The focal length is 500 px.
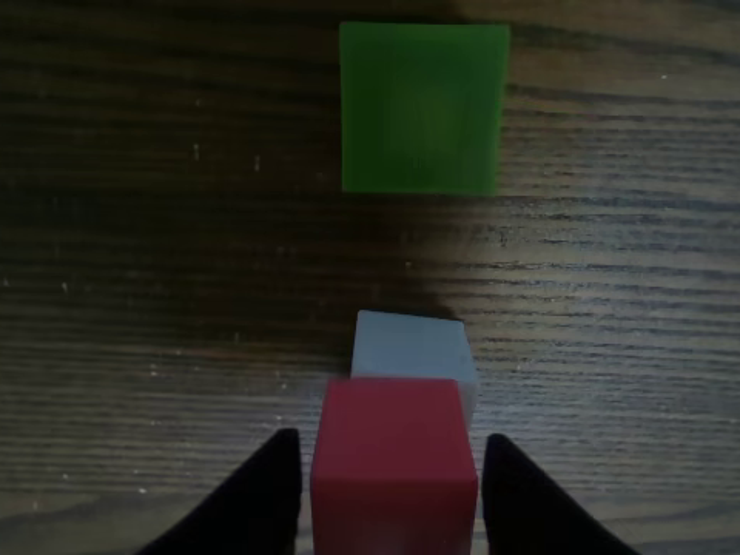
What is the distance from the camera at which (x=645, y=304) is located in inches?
4.69

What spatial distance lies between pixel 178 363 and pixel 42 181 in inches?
2.03

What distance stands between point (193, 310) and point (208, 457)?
45mm

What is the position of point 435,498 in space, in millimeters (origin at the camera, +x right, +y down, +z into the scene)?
(10, 32, 73)

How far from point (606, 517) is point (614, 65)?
4.92 inches

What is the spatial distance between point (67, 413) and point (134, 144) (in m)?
0.076

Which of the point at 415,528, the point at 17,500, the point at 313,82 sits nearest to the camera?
the point at 415,528

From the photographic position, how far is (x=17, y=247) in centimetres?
11.7

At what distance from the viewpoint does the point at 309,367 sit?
0.128 meters

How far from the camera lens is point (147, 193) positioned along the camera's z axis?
4.38 inches

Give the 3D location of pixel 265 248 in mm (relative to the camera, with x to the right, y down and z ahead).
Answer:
(-24, -7, 116)

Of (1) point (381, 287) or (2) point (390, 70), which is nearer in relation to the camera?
(2) point (390, 70)

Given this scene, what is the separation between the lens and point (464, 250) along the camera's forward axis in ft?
0.377

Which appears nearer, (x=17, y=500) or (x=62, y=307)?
(x=62, y=307)

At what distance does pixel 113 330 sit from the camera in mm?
124

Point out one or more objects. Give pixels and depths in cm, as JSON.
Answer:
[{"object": "white cube", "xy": [415, 353], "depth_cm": 10.4}, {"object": "red cube", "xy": [395, 472], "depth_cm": 7.4}, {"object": "green cube", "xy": [421, 105], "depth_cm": 7.7}]

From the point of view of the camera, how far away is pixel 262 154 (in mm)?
108

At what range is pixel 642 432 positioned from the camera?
0.134 m
